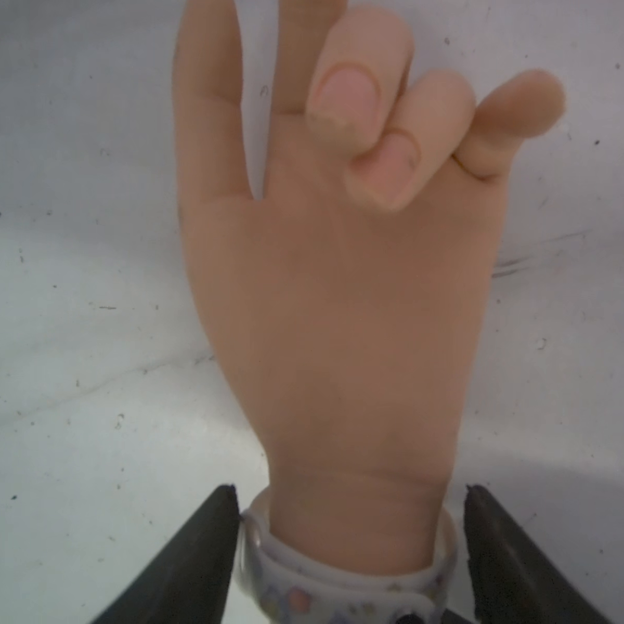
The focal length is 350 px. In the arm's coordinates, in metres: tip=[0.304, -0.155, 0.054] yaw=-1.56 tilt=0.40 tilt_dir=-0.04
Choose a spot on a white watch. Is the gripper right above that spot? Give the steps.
White watch: at (339, 591)
Where the gripper would land: (354, 505)
Error right in the picture ≈ -0.004 m
Error up in the picture ≈ -0.012 m
Picture right, in the arm's axes = (cos(yaw), sin(yaw)) = (cos(-1.56), sin(-1.56)) = (0.011, -1.000)
Picture up, in the arm's axes = (-sin(yaw), cos(yaw)) = (1.000, 0.011)
Move = error right * picture right + error up * picture up = -0.004 * (0.011, -1.000) + (-0.012) * (1.000, 0.011) = (-0.012, 0.004) m
Goal = tip + move = (0.304, -0.155) + (-0.012, 0.004) = (0.292, -0.151) m
Length of the move = sqrt((-0.012)^2 + 0.004^2) = 0.013 m
Lined up (within 0.02 m)? 0.013 < 0.02, so yes
